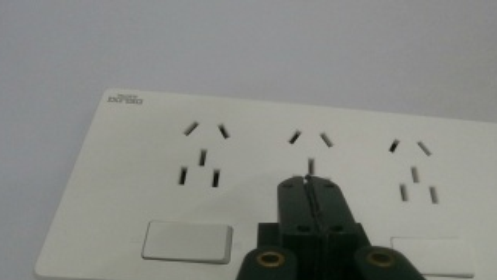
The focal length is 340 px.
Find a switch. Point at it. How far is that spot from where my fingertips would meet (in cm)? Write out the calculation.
Where the fingertips would meet: pixel (299, 208), depth ≈ 11.4 cm
Switch: pixel (197, 243), depth ≈ 11.6 cm
Forward = object depth − fingertip depth = 11.6 − 11.4 = 0.2 cm
Right of the fingertips ≈ -3.5 cm
Down from the fingertips ≈ 1.2 cm
Straight-line distance = √(forward² + right² + down²) = √(0.2² + (-3.5)² + 1.2²) = 3.7 cm
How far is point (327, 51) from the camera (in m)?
0.21
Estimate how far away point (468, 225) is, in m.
0.13
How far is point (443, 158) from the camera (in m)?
0.15
